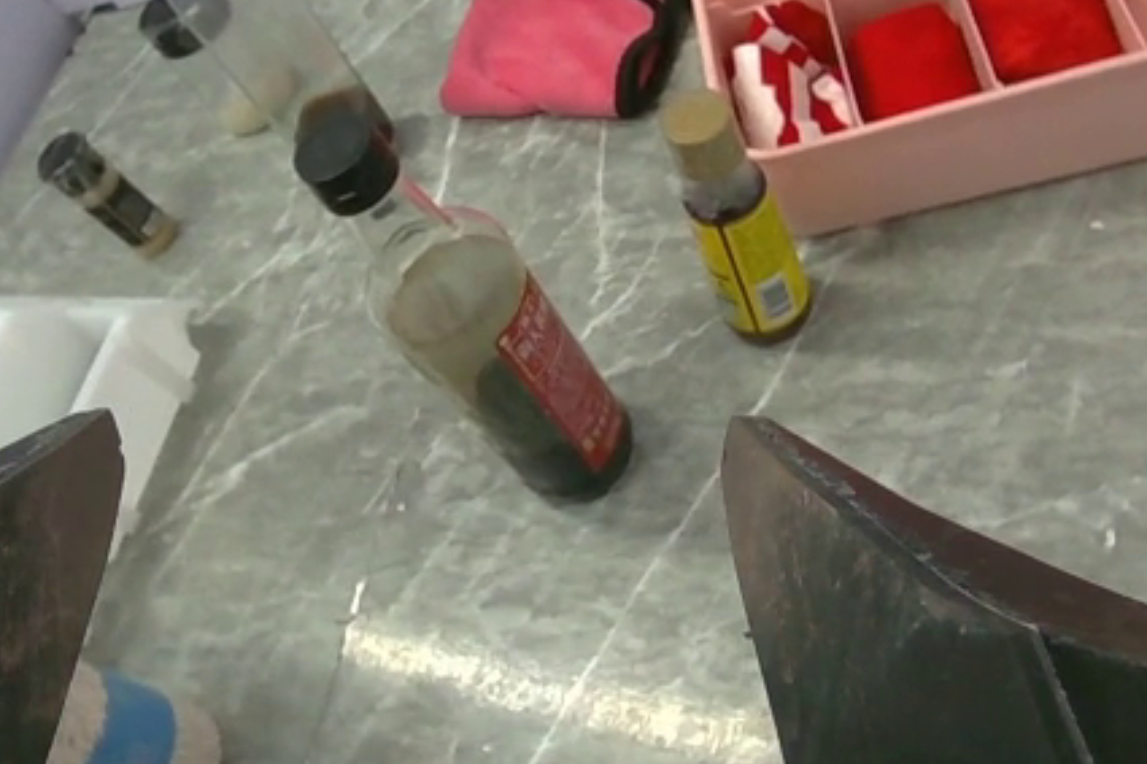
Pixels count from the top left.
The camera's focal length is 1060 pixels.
| the small yellow bottle aperture needed | 0.035 m |
| depth to the small yellow bottle | 0.477 m |
| true distance the small yellow bottle at (751, 263) to the red label at (535, 344) | 0.117 m |
